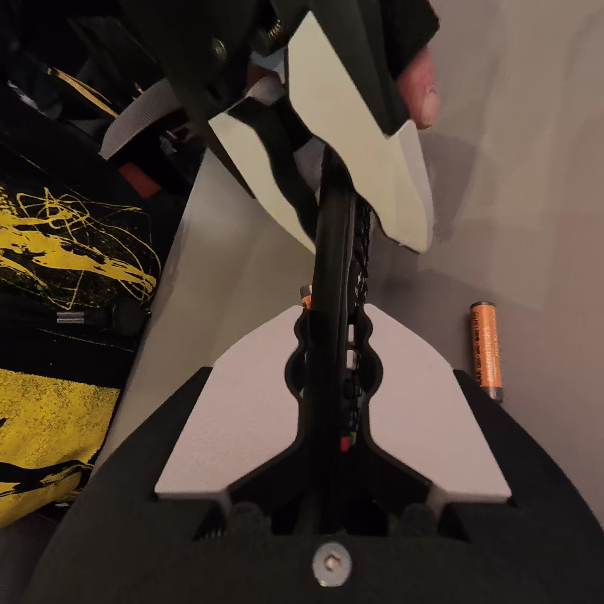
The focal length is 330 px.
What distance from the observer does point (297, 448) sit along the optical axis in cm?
6.9

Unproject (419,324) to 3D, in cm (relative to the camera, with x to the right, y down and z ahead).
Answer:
(6.0, 1.2, 16.2)

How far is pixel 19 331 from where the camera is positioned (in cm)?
24.4

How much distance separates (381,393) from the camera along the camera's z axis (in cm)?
8.2

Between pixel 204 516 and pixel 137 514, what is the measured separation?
1.2 cm

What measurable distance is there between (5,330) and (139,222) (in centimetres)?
13.7

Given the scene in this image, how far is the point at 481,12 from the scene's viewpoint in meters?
0.23

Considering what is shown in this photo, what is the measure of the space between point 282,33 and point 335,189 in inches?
2.01

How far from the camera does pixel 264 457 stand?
0.220 ft

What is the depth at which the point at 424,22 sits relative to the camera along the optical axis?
0.377 ft

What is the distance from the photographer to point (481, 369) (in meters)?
0.13

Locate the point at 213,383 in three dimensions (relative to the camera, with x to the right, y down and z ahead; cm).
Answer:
(-2.3, 2.2, 8.8)

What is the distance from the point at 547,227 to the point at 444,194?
57 millimetres

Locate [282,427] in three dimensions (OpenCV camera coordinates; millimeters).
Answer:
(-4, 29, 74)

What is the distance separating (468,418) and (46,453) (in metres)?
0.30

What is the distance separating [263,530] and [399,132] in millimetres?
121

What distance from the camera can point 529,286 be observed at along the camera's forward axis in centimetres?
14.0

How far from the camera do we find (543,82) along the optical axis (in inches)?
6.99
